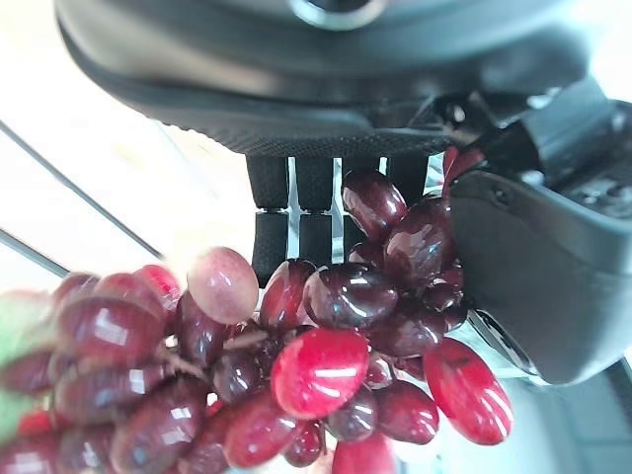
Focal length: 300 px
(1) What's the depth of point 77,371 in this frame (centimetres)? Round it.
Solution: I'd estimate 7 centimetres.
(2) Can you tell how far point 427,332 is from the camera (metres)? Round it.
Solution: Somewhere near 0.07 metres.
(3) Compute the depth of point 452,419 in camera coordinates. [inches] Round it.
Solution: 3 inches, roughly.
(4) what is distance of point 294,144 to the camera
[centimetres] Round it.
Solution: About 8 centimetres.
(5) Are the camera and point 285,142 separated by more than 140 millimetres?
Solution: no
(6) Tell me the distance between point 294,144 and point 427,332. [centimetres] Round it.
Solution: Looks like 6 centimetres.
